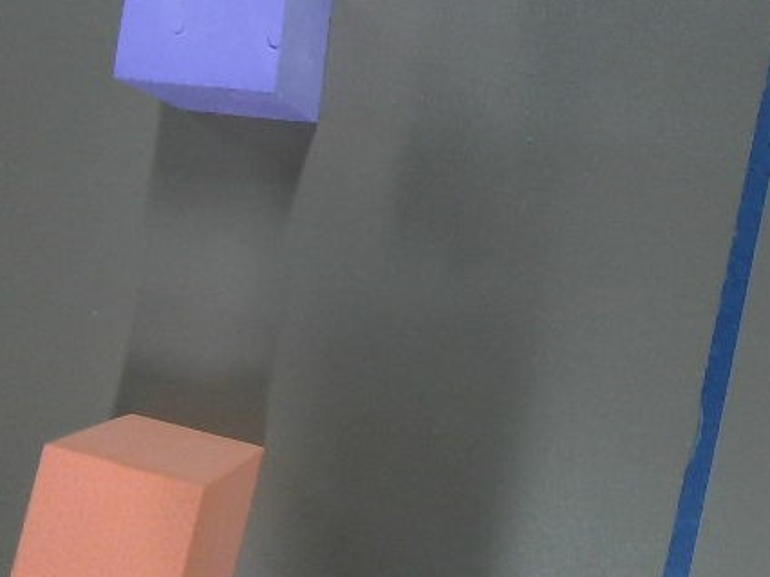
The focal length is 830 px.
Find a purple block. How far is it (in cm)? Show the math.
Position in the image: (226, 6)
Endpoints: (123, 9), (326, 33)
Size in pixels = √((326 − 123)² + (33 − 9)²) = 204 px
Real size ≈ 8.0 cm
Distance from the camera = focal length × real size / size in pixels = 830 × 8.0 / 204 = 32.5 cm
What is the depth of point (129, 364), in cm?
36.2
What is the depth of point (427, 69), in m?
0.36
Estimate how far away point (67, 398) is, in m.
0.36
